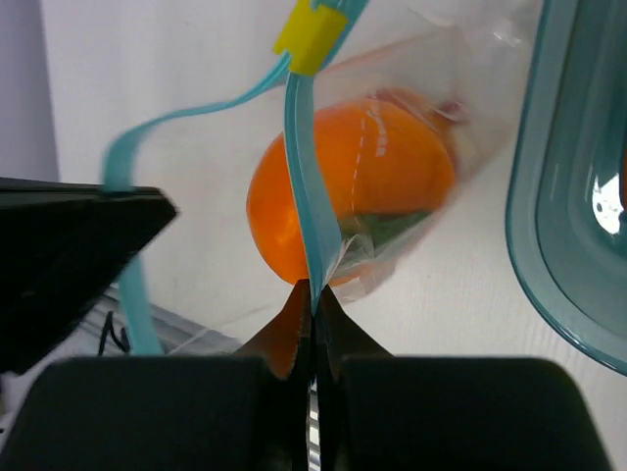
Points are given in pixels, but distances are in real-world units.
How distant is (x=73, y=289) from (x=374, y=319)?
244mm

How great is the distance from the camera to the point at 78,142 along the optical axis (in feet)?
1.838

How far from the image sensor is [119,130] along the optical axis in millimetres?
499

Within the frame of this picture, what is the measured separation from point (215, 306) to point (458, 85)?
34.5 cm

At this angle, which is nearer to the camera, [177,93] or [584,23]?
[584,23]

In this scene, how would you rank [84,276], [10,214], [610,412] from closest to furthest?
[10,214] → [84,276] → [610,412]

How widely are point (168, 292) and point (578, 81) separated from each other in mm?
474

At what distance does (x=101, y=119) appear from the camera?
51.7cm

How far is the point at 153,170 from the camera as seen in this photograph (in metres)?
0.473

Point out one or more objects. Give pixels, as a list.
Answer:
- orange fruit [363, 186]
- zipper strip [299, 166]

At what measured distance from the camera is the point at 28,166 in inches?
23.72

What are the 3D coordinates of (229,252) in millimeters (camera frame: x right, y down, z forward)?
(-97, 14, 425)

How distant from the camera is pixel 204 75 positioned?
0.399 metres

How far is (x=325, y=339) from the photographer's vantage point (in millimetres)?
89

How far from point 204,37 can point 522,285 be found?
37.4 centimetres

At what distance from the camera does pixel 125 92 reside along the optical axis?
0.477m

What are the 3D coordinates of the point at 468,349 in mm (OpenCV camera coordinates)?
(119, 86, 299)

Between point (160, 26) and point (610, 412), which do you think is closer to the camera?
point (610, 412)
